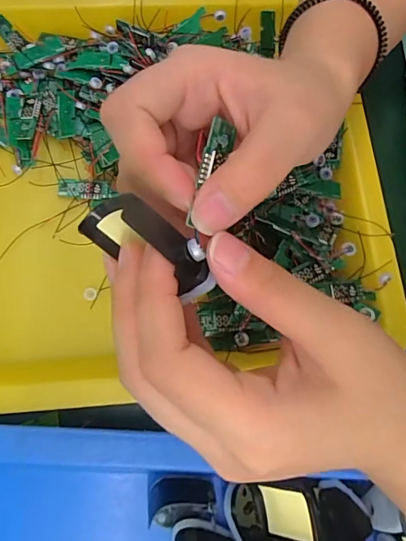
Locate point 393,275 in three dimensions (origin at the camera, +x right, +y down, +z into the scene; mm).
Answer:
(106, 0, 266)

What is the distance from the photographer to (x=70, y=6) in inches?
10.36

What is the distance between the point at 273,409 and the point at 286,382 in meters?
0.01

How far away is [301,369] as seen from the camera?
15.3 cm

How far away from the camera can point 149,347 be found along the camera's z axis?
5.35 inches

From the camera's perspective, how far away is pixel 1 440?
0.724ft

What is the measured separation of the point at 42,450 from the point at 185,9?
282 millimetres

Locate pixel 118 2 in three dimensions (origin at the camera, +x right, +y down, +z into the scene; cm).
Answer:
(-5.8, -18.4, 26.9)

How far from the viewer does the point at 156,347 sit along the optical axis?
0.14m

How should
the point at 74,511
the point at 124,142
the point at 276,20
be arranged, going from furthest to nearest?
1. the point at 276,20
2. the point at 74,511
3. the point at 124,142

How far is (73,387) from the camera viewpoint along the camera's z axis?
23.7cm

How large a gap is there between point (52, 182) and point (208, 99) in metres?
0.16

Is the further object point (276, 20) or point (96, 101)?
point (276, 20)

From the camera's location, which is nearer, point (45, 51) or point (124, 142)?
point (124, 142)

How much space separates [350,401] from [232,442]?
3.9 centimetres

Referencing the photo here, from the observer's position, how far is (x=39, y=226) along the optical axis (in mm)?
267

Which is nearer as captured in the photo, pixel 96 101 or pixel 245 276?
pixel 245 276

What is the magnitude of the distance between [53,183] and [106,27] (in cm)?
11.6

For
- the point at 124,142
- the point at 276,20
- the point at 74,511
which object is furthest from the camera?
the point at 276,20

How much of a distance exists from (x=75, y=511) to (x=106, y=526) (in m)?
0.02

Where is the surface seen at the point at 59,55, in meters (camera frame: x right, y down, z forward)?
(-0.096, -0.144, 0.262)

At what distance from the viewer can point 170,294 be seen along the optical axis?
0.459ft

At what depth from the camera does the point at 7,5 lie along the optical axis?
0.25m
